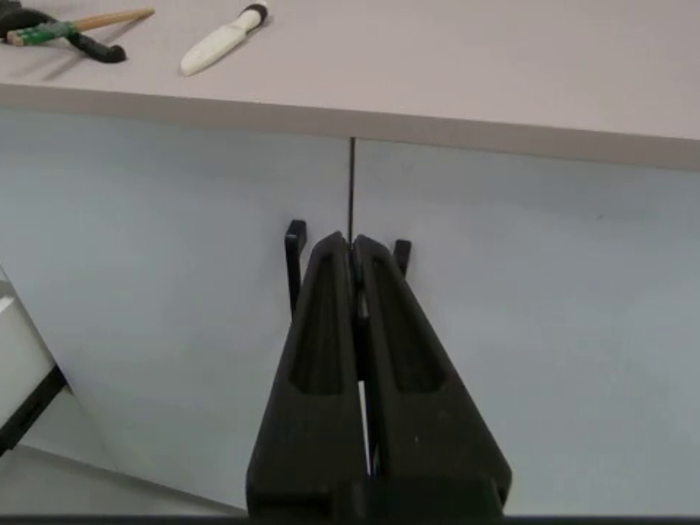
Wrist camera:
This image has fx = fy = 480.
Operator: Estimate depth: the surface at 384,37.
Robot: 0.451 metres
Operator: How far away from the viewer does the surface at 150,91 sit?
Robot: 0.326 metres
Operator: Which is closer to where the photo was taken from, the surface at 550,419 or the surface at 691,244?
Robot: the surface at 691,244
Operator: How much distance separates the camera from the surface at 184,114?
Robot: 0.321 metres
